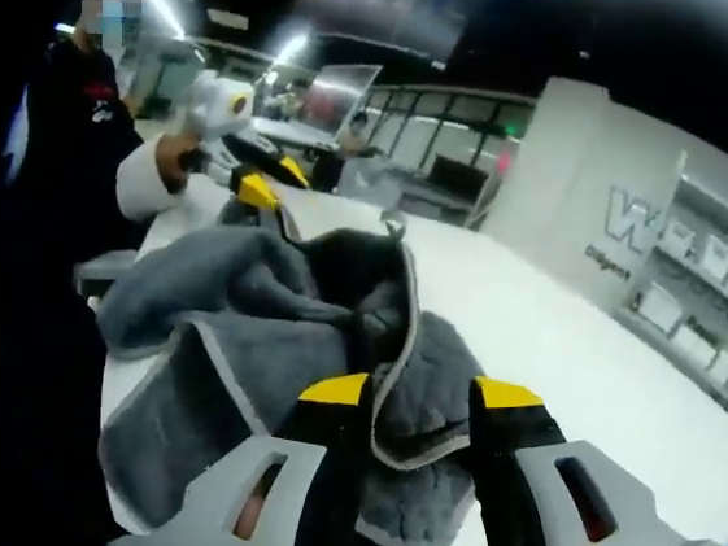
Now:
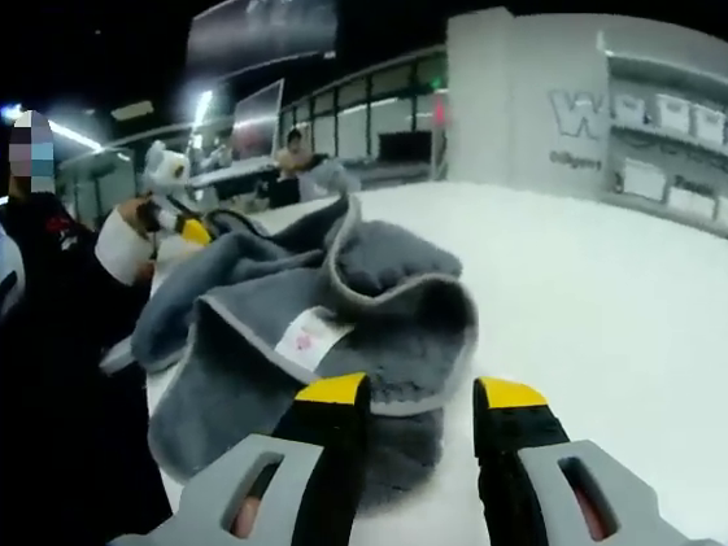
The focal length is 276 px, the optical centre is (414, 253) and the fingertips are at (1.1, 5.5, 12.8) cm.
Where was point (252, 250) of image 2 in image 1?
[274, 257]
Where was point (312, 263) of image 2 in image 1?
[338, 323]
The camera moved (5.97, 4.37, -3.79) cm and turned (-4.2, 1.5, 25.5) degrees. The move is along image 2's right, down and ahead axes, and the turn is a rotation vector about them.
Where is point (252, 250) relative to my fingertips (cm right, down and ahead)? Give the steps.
Same point in image 1: (274, 257)
Lens distortion: too large to triangulate
Estimated depth ~ 24.9 cm
Right of the camera ~ -16.8 cm
Down from the camera ~ -0.2 cm
Offset = (right, down, depth) - fingertips = (-16.8, -0.2, 24.9) - (1.1, 5.5, 12.8) = (-17.9, -5.7, 12.1) cm
Would the fingertips close on that exact spot? no
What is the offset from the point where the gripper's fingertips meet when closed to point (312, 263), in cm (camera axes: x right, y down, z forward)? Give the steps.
Same point in image 1: (338, 323)
Lens distortion: small
With the camera's turn undone = (338, 323) rotated by (4.2, -1.5, -25.5) degrees = (365, 330)
Shift in y = 330 - 263 = 67 px
Pixels from centre = 330 - 253 = 77 px
Depth = (focal length * move down - pixels from centre * move ahead) / shift = (276 * 4.37 - 77 * (-3.79)) / 67 = (1206.12 - (-291.83)) / 67 = 1497.95 / 67 = 22.4 cm
Right of the camera ~ -8.8 cm
Down from the camera ~ 0.9 cm
Offset = (right, down, depth) - fingertips = (-8.8, 0.9, 22.4) - (1.1, 5.5, 12.8) = (-9.9, -4.6, 9.6) cm
Would the fingertips close on that exact spot? no
